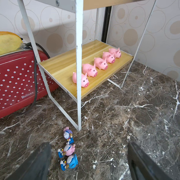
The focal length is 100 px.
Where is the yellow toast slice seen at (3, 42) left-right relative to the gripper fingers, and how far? left: 25.8 centimetres
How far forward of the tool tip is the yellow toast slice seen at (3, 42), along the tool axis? roughly 27.1 centimetres
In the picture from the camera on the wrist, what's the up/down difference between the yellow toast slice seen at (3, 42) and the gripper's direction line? up: 7.0 centimetres
